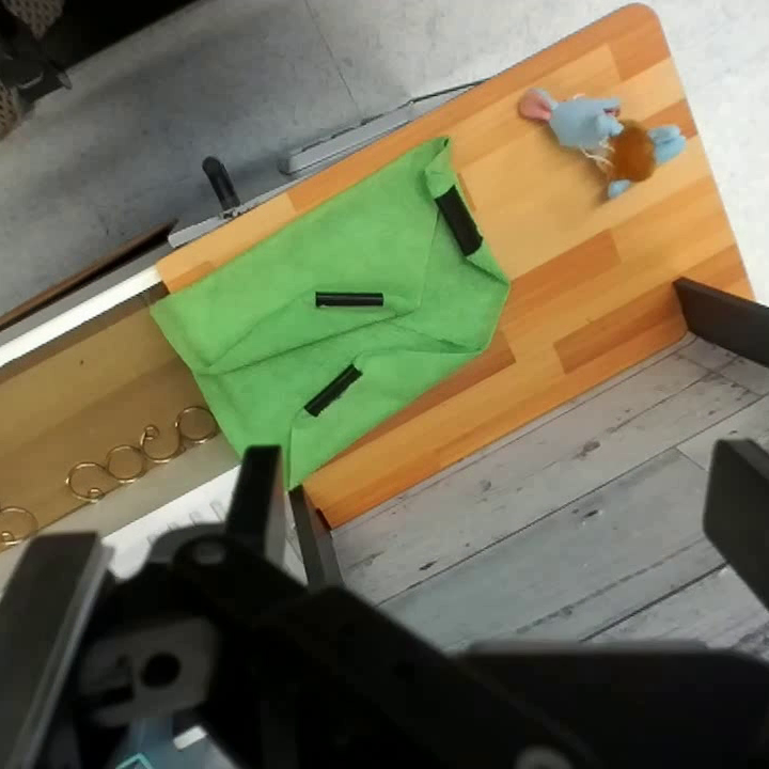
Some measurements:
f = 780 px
Next: overall length of the cloth near <265, 345>.

Around 220 millimeters

In the real world, how wide is the cloth near <265, 345>?

Around 153 millimeters

